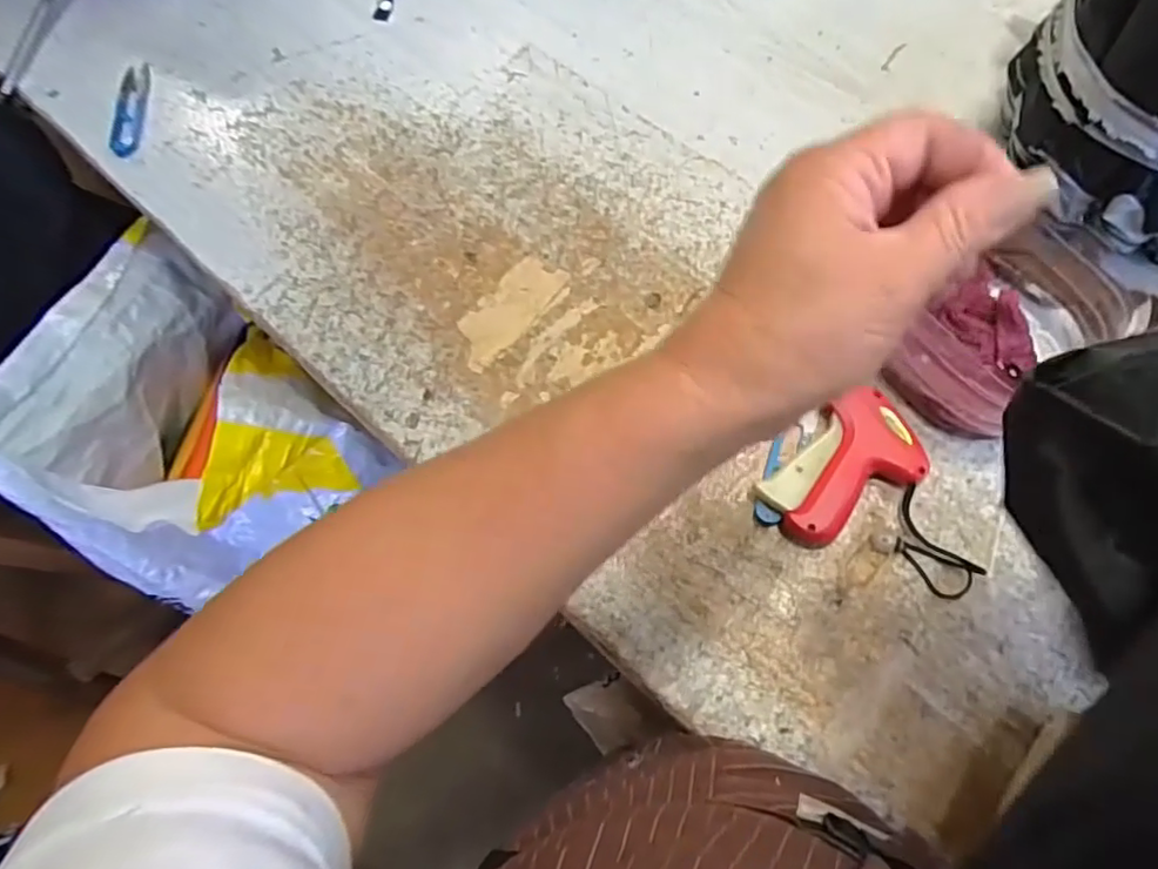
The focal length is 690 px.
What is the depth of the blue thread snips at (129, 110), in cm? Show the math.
Edges: (140, 63), (122, 158)
Physical size ≈ 9.2 cm
Size in the image = sqrt((140 - 122)^2 + (158 - 63)^2) = 97 px
Distance = focal length * physical size / size in the image = 690 * 9.2 / 97 = 65.4 cm
